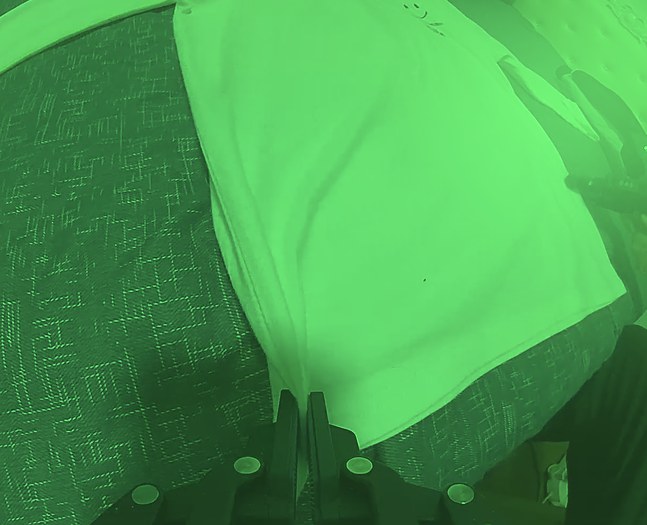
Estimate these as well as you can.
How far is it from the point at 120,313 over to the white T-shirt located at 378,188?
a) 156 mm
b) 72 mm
a
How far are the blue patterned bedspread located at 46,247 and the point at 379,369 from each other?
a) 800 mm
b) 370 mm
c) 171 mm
c
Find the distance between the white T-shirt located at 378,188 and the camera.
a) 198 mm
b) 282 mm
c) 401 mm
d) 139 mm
a
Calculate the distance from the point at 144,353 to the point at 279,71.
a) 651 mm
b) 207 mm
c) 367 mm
b
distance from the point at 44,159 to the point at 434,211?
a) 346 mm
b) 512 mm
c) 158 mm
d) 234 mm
d
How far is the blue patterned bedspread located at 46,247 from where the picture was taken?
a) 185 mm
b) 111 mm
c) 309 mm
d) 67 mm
b
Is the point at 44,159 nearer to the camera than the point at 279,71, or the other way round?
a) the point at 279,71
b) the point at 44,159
b
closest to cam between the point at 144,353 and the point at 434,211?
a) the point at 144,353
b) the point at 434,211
a
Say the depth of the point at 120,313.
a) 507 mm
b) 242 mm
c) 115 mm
c
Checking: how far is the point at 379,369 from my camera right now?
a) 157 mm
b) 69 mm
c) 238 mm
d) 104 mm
a
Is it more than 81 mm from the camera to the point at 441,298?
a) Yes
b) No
a
